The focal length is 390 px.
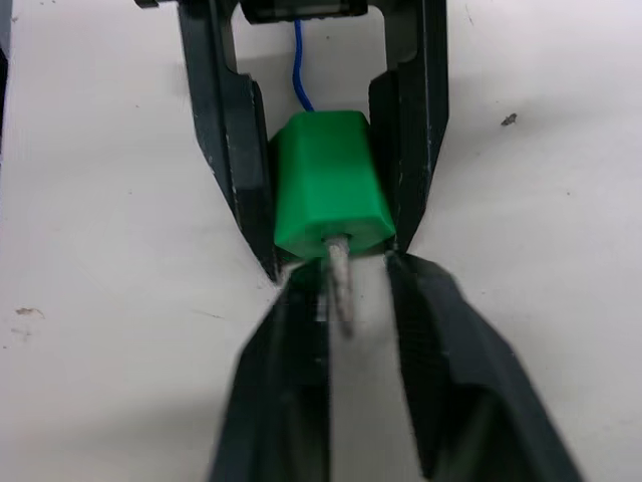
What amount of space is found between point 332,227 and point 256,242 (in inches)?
0.79

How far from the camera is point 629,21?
0.513 ft

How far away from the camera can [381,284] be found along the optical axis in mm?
108

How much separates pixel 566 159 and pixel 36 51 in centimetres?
18.8

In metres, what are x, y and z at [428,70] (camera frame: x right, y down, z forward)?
(0.025, -0.039, 0.091)

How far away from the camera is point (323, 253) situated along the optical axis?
0.340ft

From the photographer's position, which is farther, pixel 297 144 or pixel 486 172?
pixel 486 172

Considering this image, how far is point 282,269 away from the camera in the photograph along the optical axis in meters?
0.108

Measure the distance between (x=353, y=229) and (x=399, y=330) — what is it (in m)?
0.027

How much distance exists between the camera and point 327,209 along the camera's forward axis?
88mm

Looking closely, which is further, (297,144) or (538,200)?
(538,200)

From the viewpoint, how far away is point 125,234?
112 mm

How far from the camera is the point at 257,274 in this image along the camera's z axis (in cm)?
10.9

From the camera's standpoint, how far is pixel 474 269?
11.0cm

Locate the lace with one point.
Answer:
(298,80)

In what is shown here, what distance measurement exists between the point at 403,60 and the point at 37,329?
0.117 meters

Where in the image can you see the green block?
[329,187]

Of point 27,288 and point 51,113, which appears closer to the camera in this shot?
point 27,288

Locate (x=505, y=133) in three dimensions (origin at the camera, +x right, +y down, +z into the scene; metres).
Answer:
(0.062, -0.035, 0.130)
